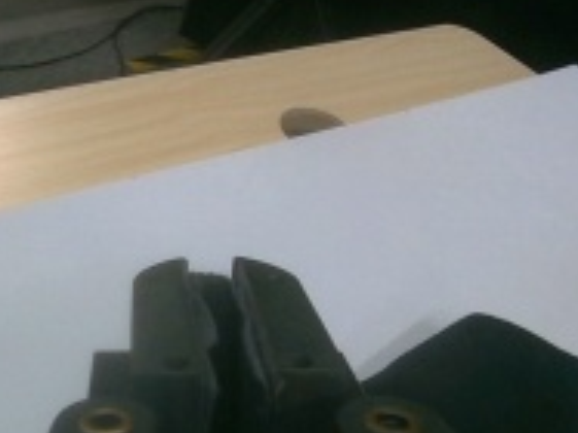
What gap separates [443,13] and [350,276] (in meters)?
1.184

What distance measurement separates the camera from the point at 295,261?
0.311m

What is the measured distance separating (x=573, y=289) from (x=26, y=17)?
159.5cm

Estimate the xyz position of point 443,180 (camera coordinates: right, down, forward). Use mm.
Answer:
(82, -19, 401)

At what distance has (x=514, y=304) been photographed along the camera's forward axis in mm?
341

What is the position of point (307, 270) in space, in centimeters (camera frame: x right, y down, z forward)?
(0.7, 2.5, 30.9)

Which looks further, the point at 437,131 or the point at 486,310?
the point at 437,131

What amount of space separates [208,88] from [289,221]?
14.2 cm

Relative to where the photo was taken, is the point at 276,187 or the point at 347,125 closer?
the point at 276,187

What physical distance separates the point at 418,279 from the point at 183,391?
26.4cm

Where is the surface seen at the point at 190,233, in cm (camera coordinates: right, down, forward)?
(-4.5, 0.8, 30.0)

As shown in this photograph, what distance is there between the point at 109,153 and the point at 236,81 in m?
0.125

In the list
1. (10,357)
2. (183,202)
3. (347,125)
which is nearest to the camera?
(10,357)

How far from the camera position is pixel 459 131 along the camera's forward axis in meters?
0.448

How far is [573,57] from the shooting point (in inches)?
49.65

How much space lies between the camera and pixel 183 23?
61.68 inches

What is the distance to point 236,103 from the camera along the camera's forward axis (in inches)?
16.91

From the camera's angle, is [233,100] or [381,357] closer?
[381,357]

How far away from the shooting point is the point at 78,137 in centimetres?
35.6

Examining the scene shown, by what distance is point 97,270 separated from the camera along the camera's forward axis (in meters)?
0.266

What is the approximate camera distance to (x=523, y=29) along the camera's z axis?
1303 millimetres

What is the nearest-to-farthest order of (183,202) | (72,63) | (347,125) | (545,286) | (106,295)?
(106,295) < (183,202) < (545,286) < (347,125) < (72,63)

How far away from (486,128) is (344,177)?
13.2 centimetres
